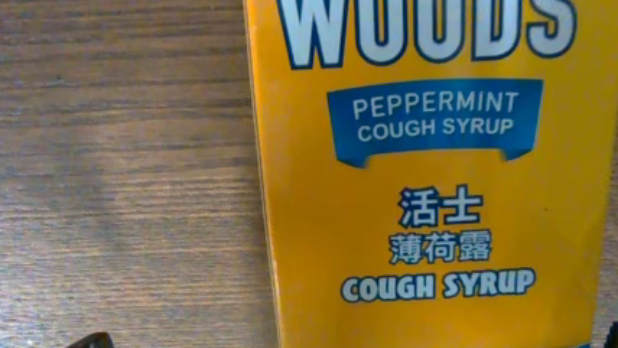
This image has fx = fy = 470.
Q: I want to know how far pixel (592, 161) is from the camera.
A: Roughly 6.7 cm.
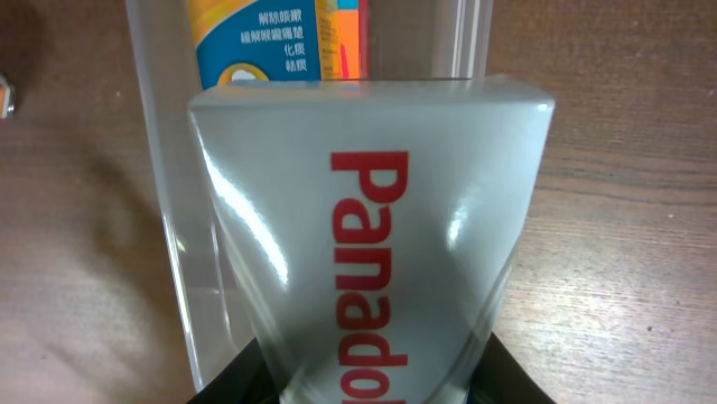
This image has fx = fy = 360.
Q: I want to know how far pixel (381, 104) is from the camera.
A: Roughly 5.3 cm.
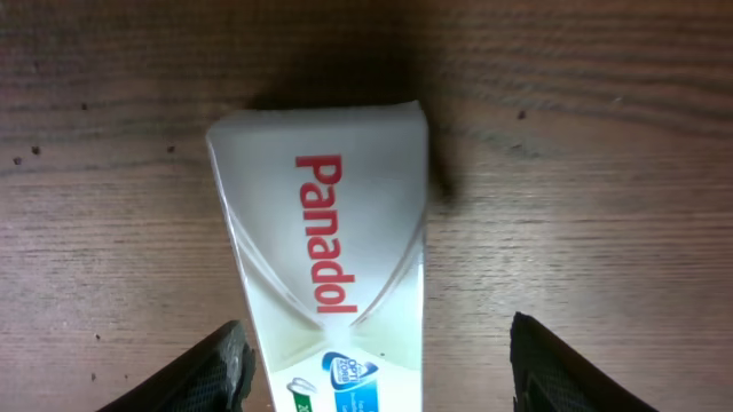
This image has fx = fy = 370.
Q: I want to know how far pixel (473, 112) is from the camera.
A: Roughly 10.4 cm.
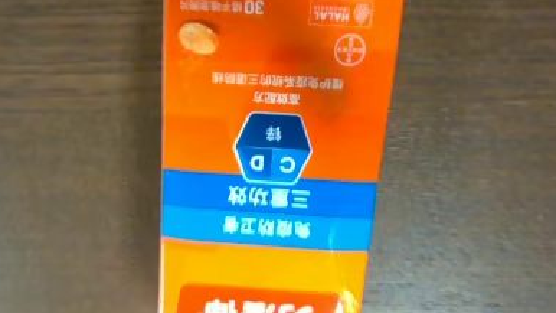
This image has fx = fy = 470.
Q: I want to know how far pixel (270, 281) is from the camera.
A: Roughly 14.9 cm.
